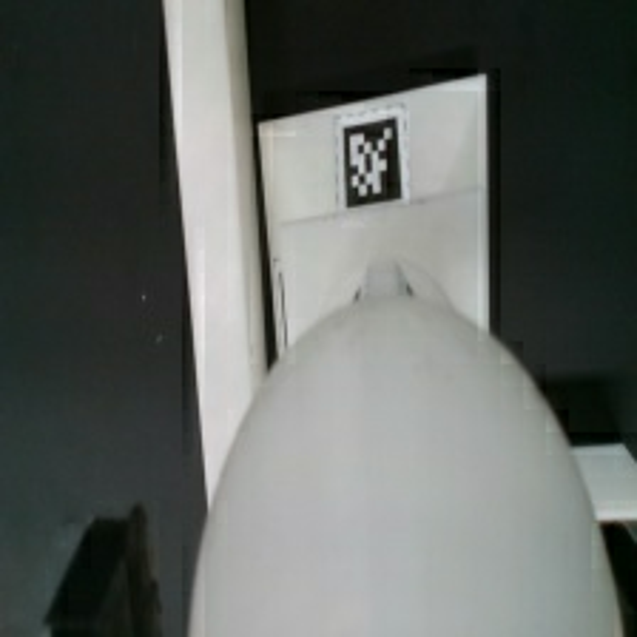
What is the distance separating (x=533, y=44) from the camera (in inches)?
6.71

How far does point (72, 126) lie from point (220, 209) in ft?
0.257

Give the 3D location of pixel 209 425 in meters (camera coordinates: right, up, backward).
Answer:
(-0.043, -0.024, -0.169)

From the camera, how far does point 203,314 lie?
0.163 meters

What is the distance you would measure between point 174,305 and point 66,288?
4.8 cm

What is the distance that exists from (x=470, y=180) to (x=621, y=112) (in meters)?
0.062

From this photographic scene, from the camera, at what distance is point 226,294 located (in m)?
0.161

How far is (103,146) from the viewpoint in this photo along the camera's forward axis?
0.188 meters

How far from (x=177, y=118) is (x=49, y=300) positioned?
0.303ft

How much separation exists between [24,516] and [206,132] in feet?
0.501

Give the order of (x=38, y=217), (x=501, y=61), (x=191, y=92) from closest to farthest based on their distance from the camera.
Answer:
1. (x=191, y=92)
2. (x=501, y=61)
3. (x=38, y=217)

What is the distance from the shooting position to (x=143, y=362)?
201mm

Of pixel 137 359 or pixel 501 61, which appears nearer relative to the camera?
pixel 501 61

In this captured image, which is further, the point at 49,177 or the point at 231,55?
the point at 49,177

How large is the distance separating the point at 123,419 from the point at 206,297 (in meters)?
0.073

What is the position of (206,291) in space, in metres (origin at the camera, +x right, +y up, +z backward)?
(-0.042, 0.004, -0.162)

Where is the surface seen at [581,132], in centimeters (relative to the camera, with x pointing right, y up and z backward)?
(10.0, 3.9, -17.4)

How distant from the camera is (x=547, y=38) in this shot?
0.170 metres

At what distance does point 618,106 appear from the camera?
172mm

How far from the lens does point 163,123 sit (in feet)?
0.606

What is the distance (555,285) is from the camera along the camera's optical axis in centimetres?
18.4

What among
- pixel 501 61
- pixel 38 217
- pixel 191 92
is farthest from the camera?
pixel 38 217

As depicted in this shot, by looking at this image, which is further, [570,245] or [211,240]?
[570,245]
